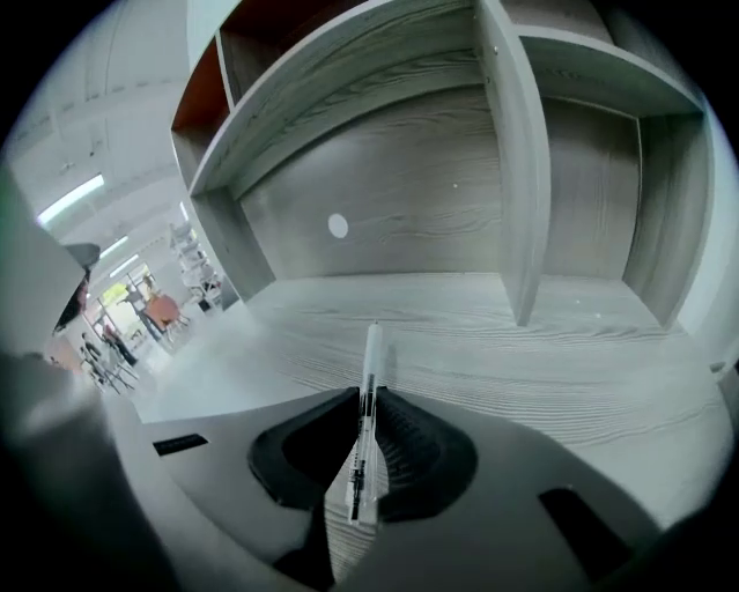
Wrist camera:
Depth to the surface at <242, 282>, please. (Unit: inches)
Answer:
Approximately 17.4 inches.
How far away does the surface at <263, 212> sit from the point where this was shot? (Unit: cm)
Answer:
Approximately 40.1 centimetres.
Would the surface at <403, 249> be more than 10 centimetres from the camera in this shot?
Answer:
Yes.
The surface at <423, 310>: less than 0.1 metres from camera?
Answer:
No.
